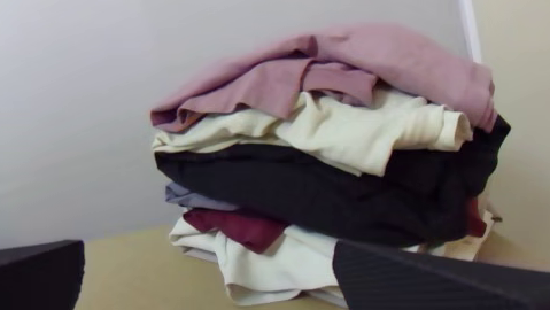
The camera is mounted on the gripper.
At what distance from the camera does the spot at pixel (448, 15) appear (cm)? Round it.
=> 67 centimetres
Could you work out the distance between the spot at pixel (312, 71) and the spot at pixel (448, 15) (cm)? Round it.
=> 52 centimetres
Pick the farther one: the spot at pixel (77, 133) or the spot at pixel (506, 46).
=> The spot at pixel (506, 46)
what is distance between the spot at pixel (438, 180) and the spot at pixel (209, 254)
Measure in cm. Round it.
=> 27 centimetres
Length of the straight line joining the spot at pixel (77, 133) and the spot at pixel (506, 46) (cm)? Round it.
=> 82 centimetres
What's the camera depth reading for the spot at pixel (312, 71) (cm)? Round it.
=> 30 centimetres
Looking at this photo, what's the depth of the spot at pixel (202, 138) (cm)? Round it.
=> 37 centimetres
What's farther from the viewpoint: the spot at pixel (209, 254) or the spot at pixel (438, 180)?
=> The spot at pixel (209, 254)
